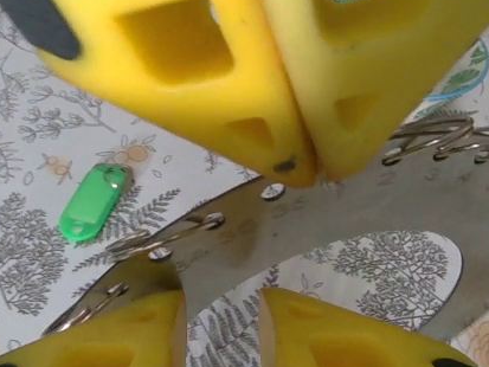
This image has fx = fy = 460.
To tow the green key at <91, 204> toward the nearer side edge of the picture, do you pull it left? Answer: yes
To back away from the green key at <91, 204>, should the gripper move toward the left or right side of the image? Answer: right
